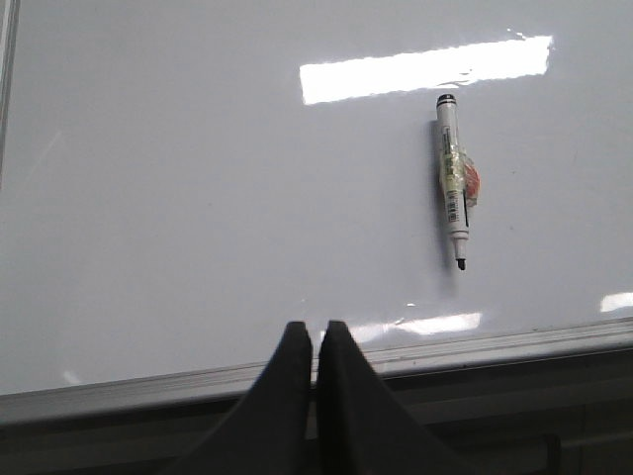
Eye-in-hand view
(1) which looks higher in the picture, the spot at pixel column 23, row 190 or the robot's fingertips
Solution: the spot at pixel column 23, row 190
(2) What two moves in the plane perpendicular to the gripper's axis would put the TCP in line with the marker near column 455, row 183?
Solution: 0.104 m to the right, 0.029 m down
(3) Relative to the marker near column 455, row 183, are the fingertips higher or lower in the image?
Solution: lower
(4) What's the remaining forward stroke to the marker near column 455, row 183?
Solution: 0.240 m
